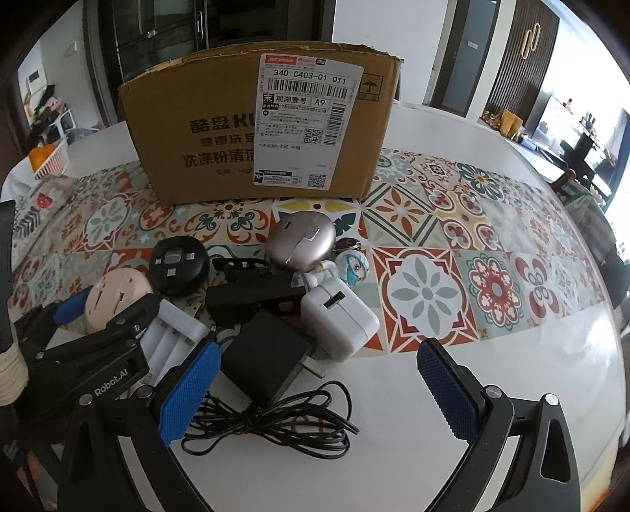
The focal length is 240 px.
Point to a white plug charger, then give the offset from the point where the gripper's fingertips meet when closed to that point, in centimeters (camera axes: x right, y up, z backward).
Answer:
[341,315], offset (1.2, 1.2, -0.6)

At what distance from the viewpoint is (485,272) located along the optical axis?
0.216 metres

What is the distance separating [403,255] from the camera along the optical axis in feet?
0.716

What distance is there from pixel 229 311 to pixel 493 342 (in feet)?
0.741

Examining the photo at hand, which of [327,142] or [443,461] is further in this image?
[327,142]

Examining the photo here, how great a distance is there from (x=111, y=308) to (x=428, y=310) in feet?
0.837

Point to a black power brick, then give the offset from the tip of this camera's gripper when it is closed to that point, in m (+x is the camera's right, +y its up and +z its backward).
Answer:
[264,355], offset (-0.033, -0.013, -0.007)

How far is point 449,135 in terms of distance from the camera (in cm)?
40.6

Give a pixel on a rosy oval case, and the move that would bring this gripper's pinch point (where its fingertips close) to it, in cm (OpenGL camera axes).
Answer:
(301, 240), offset (-1.4, 5.9, -5.2)

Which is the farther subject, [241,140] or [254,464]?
[241,140]

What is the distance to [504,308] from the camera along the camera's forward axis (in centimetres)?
19.4

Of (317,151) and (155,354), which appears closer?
(155,354)

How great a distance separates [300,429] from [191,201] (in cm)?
23.7

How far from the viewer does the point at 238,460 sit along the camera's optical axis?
0.120 meters

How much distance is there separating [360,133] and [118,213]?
302 mm

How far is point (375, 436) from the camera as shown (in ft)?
0.446

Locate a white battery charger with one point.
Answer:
(173,335)

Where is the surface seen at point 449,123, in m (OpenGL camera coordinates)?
(0.330, 0.373, -0.461)

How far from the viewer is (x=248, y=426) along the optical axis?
0.377 ft

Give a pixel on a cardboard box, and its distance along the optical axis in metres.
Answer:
(256, 130), 0.168 metres

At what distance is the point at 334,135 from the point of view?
176 millimetres

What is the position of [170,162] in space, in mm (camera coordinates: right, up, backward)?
(-140, 103, -182)
